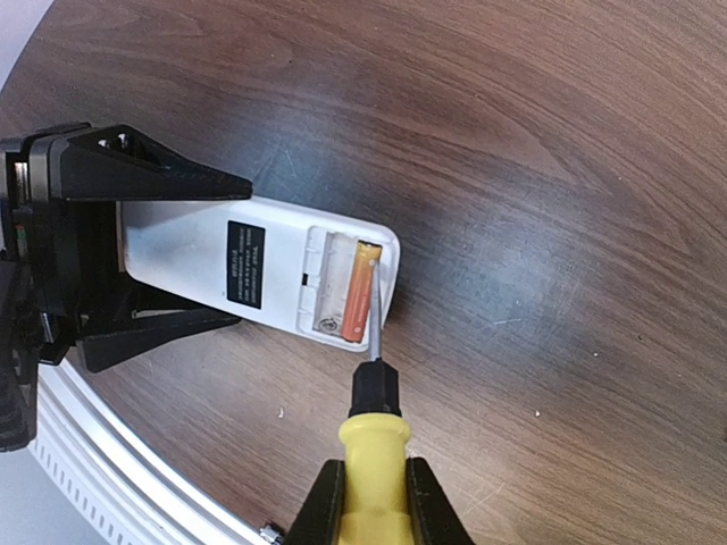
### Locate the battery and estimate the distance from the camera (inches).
(359, 290), 5.9 inches

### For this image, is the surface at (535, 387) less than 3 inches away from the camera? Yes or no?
No

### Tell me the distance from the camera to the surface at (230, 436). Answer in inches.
8.0 inches

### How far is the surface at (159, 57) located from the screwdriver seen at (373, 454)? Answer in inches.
12.1 inches

